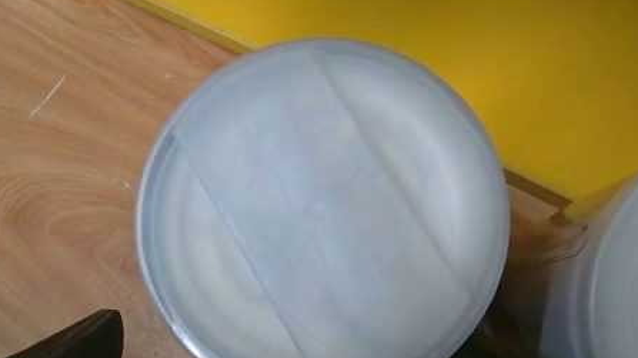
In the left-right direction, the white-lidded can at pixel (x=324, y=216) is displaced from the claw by 11mm to the right.
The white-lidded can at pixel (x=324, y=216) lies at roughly 94mm from the camera.
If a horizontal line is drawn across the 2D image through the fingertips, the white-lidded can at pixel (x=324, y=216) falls above it.
